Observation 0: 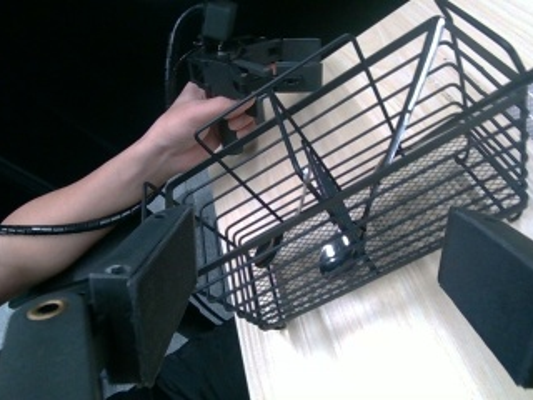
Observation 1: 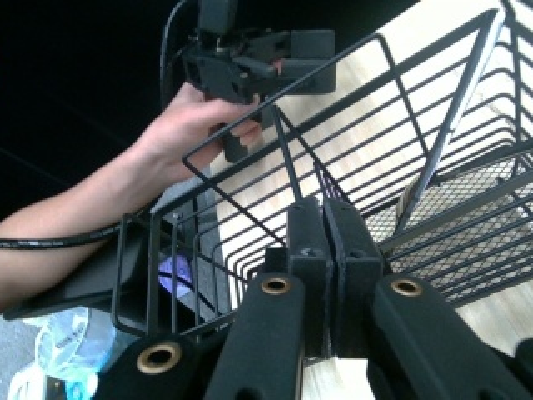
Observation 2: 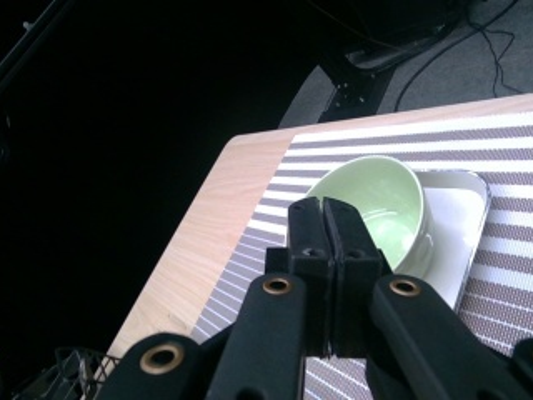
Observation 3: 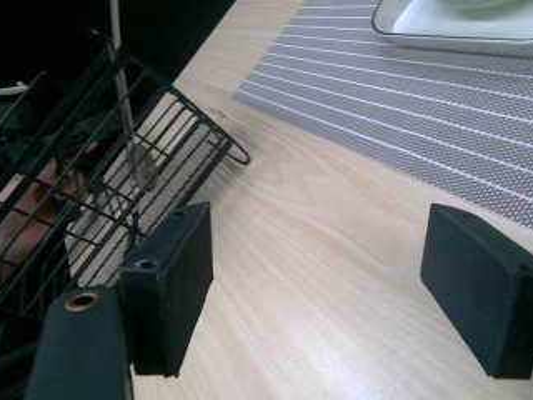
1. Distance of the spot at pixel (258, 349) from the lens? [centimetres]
21.8
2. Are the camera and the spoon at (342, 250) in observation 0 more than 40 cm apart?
No.
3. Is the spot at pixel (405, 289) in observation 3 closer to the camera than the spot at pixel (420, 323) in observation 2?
No.
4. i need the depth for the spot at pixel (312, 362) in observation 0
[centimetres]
27.2
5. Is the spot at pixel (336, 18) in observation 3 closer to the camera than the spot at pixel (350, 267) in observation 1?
No.
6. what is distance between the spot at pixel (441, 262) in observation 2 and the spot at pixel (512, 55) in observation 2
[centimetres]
124.5
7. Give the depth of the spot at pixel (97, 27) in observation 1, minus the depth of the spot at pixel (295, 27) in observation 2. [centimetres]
-46.0
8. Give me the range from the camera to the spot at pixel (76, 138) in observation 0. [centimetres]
121.5
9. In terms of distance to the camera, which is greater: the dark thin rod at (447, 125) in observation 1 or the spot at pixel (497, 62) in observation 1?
spot at pixel (497, 62) in observation 1
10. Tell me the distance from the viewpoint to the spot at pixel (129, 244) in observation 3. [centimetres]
30.8
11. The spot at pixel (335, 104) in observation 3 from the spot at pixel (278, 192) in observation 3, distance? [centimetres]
8.2
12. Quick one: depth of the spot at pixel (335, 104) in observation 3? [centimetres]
28.1
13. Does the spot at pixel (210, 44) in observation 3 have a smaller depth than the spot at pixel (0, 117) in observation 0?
Yes.
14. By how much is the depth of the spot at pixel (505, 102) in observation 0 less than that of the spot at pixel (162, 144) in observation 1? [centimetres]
17.1
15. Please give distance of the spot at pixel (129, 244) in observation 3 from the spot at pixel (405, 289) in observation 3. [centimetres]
22.6
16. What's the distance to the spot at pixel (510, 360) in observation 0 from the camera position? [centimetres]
7.1
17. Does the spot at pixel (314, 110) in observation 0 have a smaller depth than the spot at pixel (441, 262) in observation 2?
No.
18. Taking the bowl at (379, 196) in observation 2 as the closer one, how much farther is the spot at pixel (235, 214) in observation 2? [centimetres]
21.7
